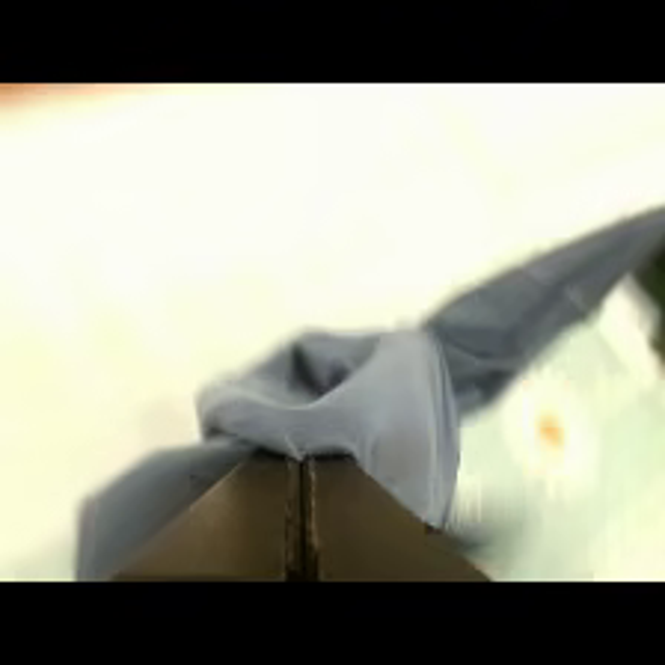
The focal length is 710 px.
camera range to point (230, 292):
67 cm
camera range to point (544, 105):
103 cm
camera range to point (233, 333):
65 cm
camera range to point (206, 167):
73 cm
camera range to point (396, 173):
84 cm
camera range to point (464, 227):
85 cm
